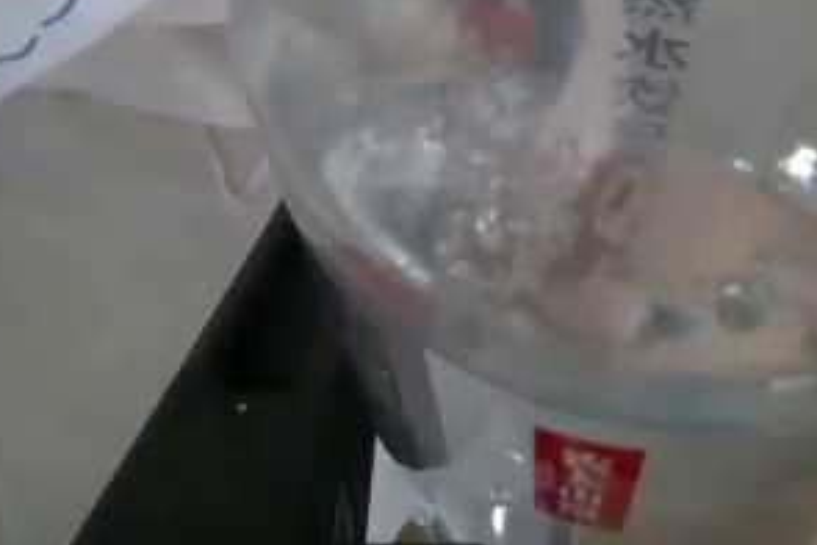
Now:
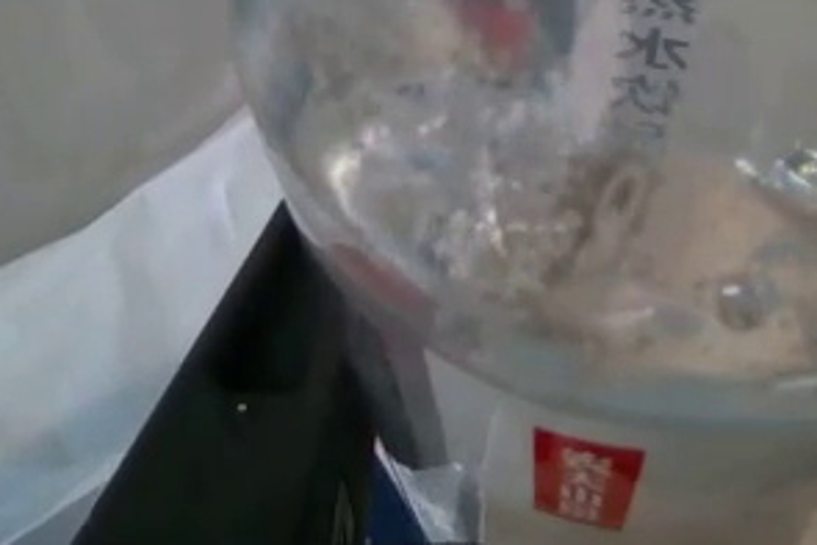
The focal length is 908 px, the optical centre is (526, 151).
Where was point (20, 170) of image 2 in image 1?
[75, 443]
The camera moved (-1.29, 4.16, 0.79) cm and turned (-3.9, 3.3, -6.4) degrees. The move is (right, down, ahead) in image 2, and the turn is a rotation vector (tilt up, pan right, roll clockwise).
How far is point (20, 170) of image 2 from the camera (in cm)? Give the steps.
Same point in image 1: (75, 443)
Lens distortion: small
Without the rotation = (75, 443) rotated by (3.9, -3.3, 6.4) degrees = (-10, 329)
Parallax in y = 329 - 170 = 159 px
Pixels from centre = 329 - 151 = 178 px
Depth = (focal length * move down - pixels from centre * move ahead) / parallax = (908 * 4.16 - 178 * 0.79) / 159 = (3777.28 - 140.62) / 159 = 3636.66 / 159 = 22.9 cm
